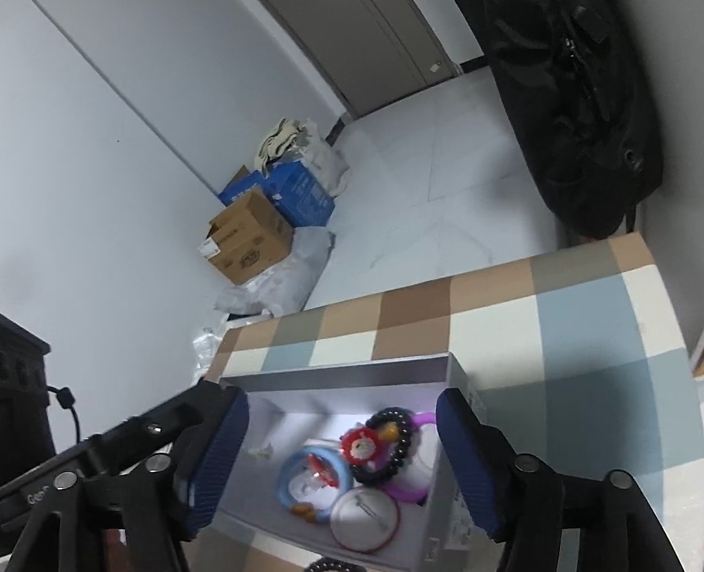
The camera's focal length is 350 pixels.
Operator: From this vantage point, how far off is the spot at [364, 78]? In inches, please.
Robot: 82.8 in
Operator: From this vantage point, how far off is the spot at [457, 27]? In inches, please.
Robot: 65.3 in
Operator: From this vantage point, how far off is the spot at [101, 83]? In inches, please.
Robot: 34.8 in
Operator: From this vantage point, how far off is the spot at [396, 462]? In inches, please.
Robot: 6.6 in
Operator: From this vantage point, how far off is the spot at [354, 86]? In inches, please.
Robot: 85.1 in
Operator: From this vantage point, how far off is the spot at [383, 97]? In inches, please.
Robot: 86.1 in
